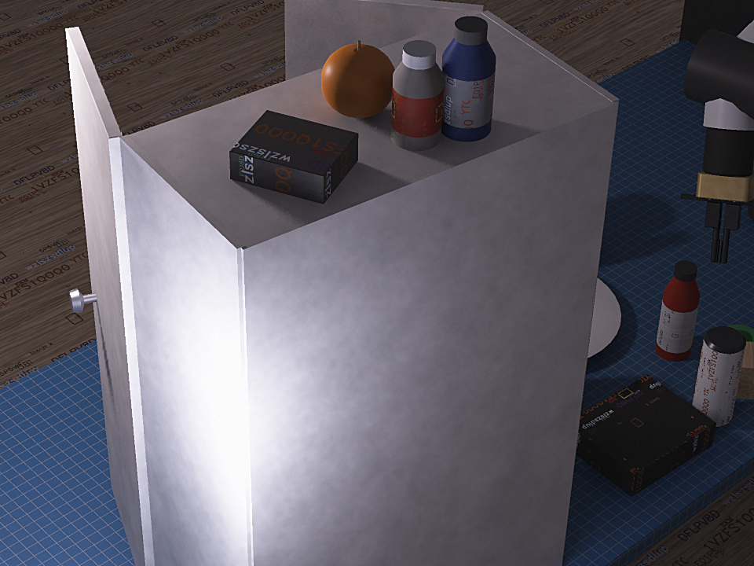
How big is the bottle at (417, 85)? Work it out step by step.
True size ≈ 10.2 cm
Edge pixels: (416, 150), (419, 40)
Apparent size = √((419 − 416)² + (150 − 40)²) = 110 px
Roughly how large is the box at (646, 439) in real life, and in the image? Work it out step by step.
True size ≈ 12.9 cm
Edge pixels: (616, 392), (668, 473)
Apparent size = √((668 − 616)² + (473 − 392)²) = 96 px
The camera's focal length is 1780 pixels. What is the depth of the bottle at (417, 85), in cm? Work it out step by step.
Depth = focal length × true size ÷ apparent size = 1780 × 10.2 ÷ 110 = 165.1 cm
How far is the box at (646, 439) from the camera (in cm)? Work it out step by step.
Depth = focal length × true size ÷ apparent size = 1780 × 12.9 ÷ 96 = 239.2 cm
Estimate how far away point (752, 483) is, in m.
3.332
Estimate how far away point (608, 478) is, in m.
2.231
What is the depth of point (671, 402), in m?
2.290
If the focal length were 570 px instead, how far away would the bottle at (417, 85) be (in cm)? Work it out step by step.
Depth = focal length × true size ÷ apparent size = 570 × 10.2 ÷ 110 = 52.9 cm
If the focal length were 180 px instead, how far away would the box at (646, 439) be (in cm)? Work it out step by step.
Depth = focal length × true size ÷ apparent size = 180 × 12.9 ÷ 96 = 24.2 cm
